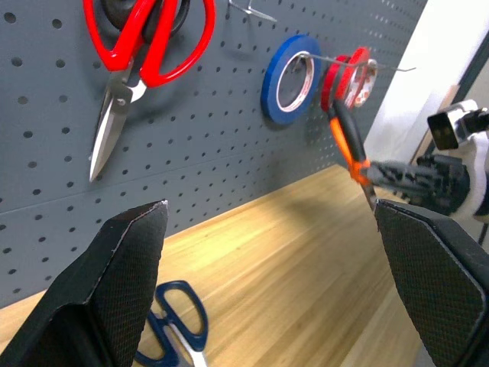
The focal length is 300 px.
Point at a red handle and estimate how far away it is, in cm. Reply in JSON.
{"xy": [116, 59], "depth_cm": 19.1}
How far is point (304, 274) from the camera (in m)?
0.389
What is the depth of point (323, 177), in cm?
63.6
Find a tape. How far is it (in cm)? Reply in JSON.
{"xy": [283, 115], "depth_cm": 40.9}
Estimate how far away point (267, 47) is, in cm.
33.5
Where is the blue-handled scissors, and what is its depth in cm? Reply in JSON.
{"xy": [192, 342], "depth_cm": 27.3}
